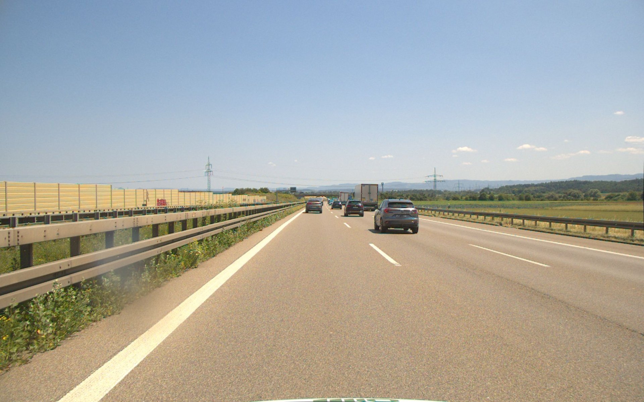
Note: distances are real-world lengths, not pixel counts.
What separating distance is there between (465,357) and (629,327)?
8.98 feet

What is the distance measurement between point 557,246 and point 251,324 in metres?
15.2

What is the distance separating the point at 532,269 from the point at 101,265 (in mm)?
9203

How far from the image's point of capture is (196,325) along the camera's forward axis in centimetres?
652

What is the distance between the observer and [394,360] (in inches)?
204

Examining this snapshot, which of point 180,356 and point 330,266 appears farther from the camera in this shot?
point 330,266

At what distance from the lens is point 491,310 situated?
7668 mm

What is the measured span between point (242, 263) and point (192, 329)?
638 centimetres

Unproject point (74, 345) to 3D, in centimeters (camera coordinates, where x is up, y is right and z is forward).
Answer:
(-146, -262, 560)

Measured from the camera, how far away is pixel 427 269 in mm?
12095

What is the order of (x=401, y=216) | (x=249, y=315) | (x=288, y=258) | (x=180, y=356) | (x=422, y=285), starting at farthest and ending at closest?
(x=401, y=216), (x=288, y=258), (x=422, y=285), (x=249, y=315), (x=180, y=356)

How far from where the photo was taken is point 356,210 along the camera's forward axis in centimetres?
5150

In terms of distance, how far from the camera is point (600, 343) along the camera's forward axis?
593 cm

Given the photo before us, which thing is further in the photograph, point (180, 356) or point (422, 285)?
point (422, 285)

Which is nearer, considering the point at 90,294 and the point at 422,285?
the point at 90,294

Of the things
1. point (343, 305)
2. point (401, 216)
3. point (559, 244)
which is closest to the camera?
point (343, 305)

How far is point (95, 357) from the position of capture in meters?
5.19

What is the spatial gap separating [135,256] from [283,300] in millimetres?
2679

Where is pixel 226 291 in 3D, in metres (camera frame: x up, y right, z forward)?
(-1.47, -1.64, 8.88)

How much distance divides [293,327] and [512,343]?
2.48 meters

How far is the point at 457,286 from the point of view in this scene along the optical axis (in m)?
9.78

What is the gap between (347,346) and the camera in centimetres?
568

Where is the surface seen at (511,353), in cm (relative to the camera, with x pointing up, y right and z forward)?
(-149, 183, 541)
